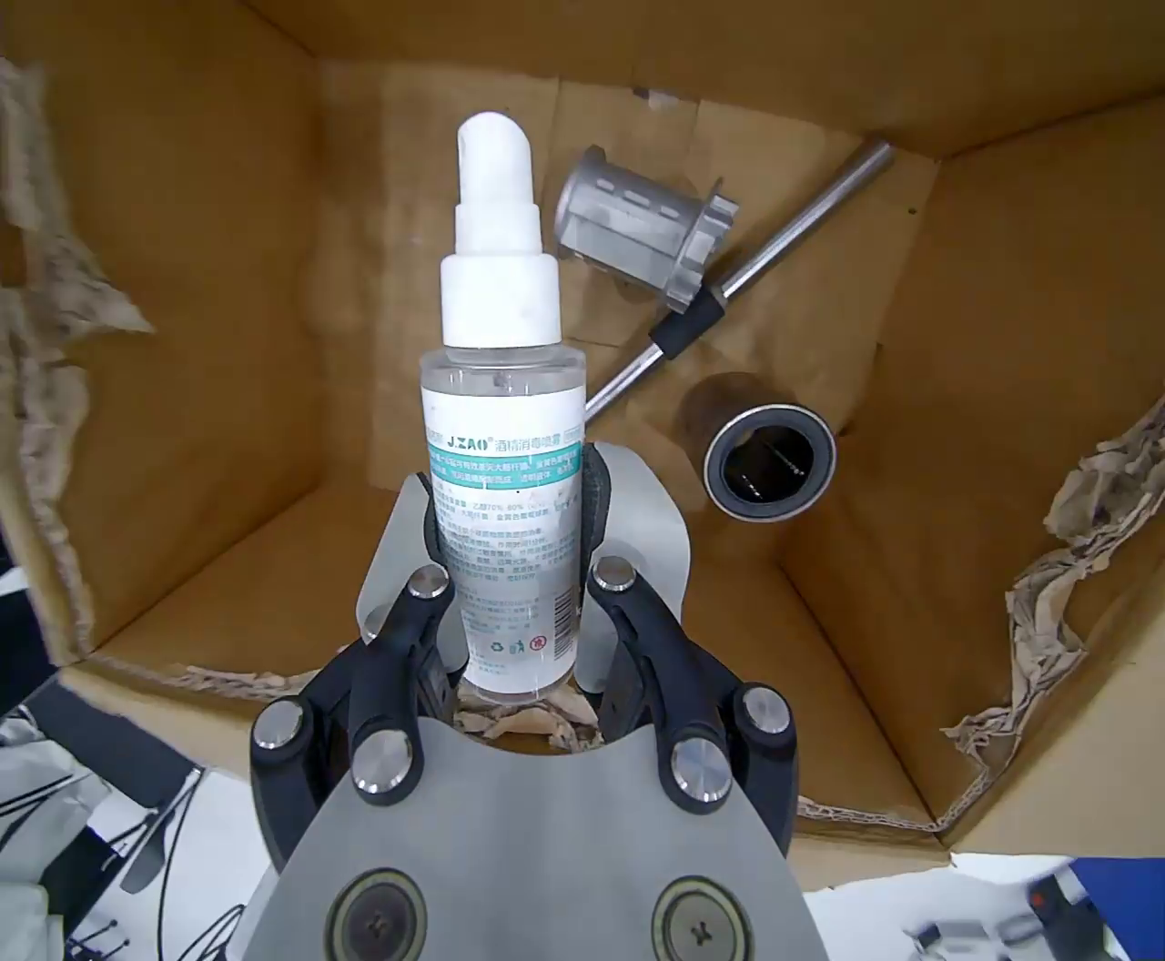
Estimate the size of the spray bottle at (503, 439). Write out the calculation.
Actual span ≈ 14.3 cm
Edges: (503, 116), (503, 703)
Span in pixels = 703 - 116 = 587 px
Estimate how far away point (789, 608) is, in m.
0.224
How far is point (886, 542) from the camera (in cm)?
18.0
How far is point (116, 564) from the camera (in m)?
0.144
